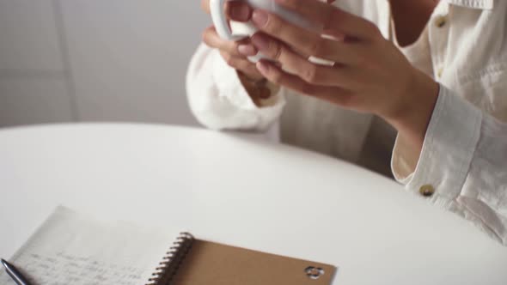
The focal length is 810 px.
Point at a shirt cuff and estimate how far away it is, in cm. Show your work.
Position in the image: (441, 152)
Endpoints: (422, 195), (465, 100)
Apparent size = sqrt((465 - 422)^2 + (195 - 100)^2) = 104 px
Real size: about 9.0 cm
Distance = focal length * real size / apparent size = 810 * 9.0 / 104 = 70.1 cm
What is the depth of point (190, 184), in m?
0.77
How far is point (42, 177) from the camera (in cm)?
77.7
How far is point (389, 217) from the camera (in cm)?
73.2
